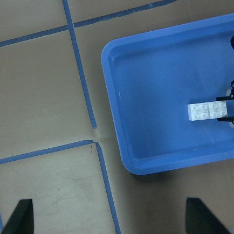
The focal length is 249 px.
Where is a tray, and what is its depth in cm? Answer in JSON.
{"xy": [111, 89], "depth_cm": 48.3}
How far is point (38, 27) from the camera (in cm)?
52.3
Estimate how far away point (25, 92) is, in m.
0.53
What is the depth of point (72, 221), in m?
0.52
